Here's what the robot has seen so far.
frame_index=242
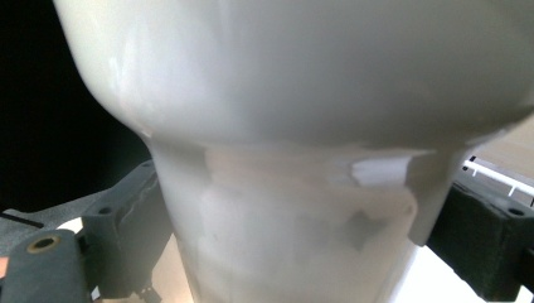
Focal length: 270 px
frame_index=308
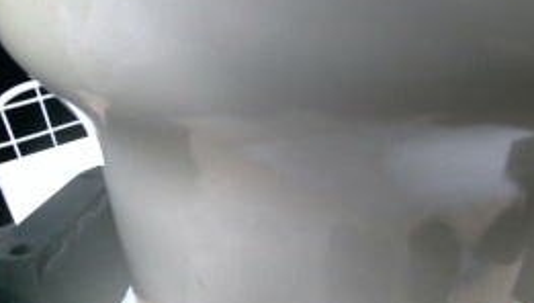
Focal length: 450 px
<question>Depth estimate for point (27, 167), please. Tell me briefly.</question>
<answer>Somewhere near 0.3 m.</answer>
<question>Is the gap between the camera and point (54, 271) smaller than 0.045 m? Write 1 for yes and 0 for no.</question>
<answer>0</answer>
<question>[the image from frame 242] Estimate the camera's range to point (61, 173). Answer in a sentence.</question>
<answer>I'd say 1.2 m.</answer>
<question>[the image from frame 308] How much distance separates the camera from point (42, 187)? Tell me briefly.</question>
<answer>Roughly 0.3 m.</answer>
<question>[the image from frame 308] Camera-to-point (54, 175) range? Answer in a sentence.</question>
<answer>I'd say 0.3 m.</answer>
